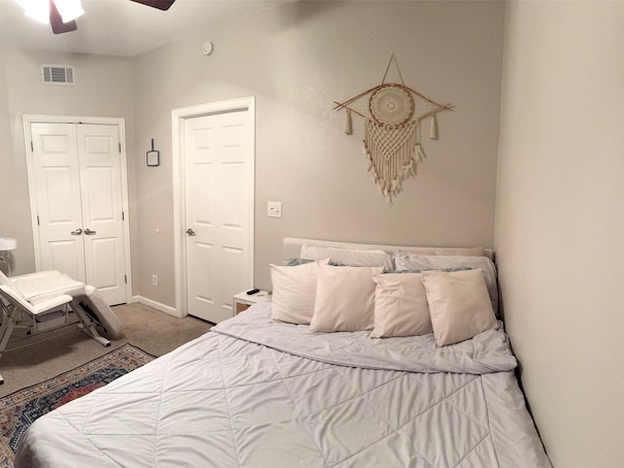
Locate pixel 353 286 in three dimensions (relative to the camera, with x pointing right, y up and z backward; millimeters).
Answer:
(235, -297, -2196)

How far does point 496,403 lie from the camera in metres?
1.47

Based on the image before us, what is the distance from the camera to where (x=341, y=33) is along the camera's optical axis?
276 centimetres

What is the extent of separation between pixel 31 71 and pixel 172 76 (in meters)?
1.38

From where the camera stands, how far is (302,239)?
9.91 feet

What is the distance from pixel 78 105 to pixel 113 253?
1.59 m

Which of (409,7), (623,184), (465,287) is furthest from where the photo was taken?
(409,7)

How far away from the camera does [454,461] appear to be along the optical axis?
119cm

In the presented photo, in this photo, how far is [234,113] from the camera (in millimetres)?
3369

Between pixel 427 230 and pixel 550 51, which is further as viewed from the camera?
pixel 427 230

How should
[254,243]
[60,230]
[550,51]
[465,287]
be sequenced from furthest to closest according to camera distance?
[60,230] > [254,243] > [465,287] > [550,51]

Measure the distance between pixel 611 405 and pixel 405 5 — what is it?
2.52 metres

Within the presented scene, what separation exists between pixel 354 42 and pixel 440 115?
0.82m

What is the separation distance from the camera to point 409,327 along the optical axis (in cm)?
205

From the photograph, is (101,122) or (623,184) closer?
(623,184)

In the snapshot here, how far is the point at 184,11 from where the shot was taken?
10.1 ft

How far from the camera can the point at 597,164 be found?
3.36 ft

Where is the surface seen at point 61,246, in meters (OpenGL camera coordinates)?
(-2.63, -0.14, -4.00)

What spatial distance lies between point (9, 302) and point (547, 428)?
335 cm

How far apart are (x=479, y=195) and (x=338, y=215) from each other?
0.98 metres

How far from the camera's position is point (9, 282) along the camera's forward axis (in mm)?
2728

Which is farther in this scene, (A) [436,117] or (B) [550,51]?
(A) [436,117]

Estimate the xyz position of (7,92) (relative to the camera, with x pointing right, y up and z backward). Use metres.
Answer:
(-2.90, 1.35, -3.63)
